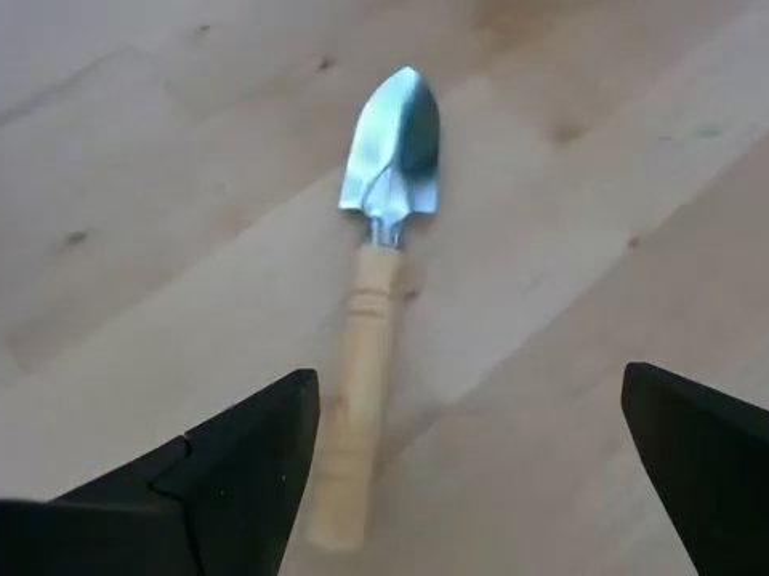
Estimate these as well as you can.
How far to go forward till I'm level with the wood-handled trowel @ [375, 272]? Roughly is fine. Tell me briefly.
Approximately 8 cm.

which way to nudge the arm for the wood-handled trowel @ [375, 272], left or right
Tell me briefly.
Left for the wood-handled trowel @ [375, 272].

